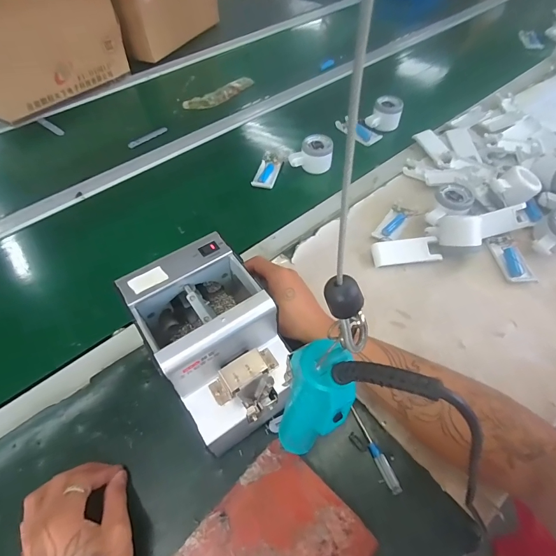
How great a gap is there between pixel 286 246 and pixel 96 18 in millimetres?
756

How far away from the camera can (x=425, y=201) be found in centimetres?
61.7

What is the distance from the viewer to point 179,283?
0.377 metres

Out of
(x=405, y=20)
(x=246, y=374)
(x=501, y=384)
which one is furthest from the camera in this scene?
(x=405, y=20)

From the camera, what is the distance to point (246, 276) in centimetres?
37.5

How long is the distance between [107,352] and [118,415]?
3.56 inches

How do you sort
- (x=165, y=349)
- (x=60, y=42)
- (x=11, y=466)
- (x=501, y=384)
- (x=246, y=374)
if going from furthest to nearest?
1. (x=60, y=42)
2. (x=501, y=384)
3. (x=11, y=466)
4. (x=246, y=374)
5. (x=165, y=349)

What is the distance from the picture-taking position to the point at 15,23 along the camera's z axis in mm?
704

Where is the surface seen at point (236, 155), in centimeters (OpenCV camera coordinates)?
(-7.9, -23.3, 66.7)

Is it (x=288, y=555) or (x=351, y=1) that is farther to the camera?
(x=351, y=1)

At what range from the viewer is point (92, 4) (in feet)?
2.625

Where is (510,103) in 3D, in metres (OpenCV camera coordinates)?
(0.526, -0.396, 0.798)

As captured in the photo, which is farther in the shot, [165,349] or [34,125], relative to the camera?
[34,125]

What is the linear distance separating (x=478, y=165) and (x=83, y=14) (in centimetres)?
92.5

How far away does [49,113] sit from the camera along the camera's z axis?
0.824 meters

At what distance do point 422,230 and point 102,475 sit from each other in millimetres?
548

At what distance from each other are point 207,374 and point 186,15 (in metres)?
1.105

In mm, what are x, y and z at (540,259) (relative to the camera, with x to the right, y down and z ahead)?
(403, -29, 546)

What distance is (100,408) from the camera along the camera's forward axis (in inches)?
16.90

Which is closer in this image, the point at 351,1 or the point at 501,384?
the point at 501,384

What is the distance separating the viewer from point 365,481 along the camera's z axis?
39.1 centimetres

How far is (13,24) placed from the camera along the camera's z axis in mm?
700

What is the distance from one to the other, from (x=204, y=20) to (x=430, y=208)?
0.961m
